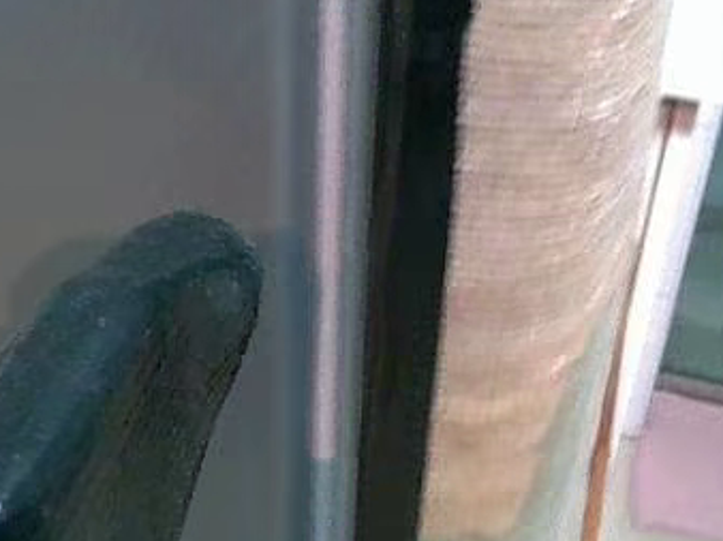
Operator: What depth does the camera see the spot at pixel (11, 368) at?
A) 6.9 cm B) 3.6 cm
Robot: A
Operator: Figure out the depth difference between the spot at pixel (490, 317) and the closer spot at pixel (460, 73)
A) 1.3 cm B) 2.5 cm C) 5.0 cm
Robot: B
Operator: How much farther from the camera is the spot at pixel (595, 368) than the spot at pixel (268, 193)?
A) 2.4 cm B) 10.9 cm C) 6.6 cm D) 3.9 cm
Robot: D
